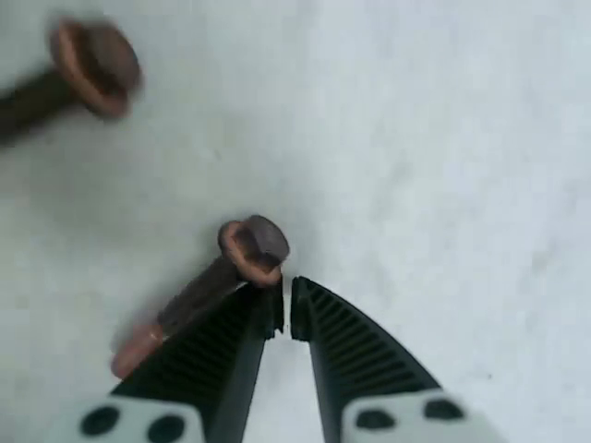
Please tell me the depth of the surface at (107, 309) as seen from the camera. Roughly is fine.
about 15 cm

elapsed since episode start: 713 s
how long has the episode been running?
It's been running for 713 s.

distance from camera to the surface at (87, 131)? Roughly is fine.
about 12 cm

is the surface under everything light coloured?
Yes, whitish.

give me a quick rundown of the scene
Two reddish-brown bolts lie on a pale surface, with the one at the upper left cut off by the frame edge. Black ribbed gripper fingers reach in from the bottom, right next to the other bolt. The rest of the surface looks mostly empty.

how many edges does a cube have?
12 edges

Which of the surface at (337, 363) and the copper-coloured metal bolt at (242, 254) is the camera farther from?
the copper-coloured metal bolt at (242, 254)

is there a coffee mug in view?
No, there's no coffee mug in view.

